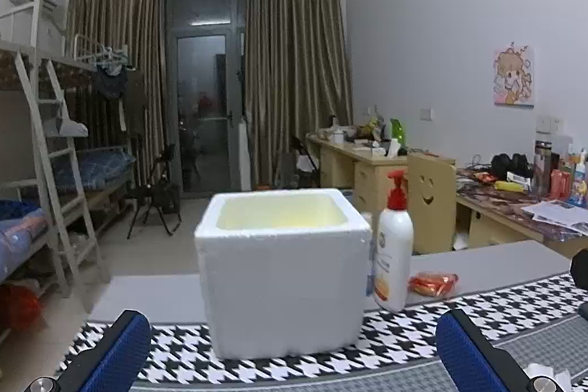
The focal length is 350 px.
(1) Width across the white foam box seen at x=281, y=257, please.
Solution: Approximately 6.8 in
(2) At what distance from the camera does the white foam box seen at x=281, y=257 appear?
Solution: Approximately 13.4 in
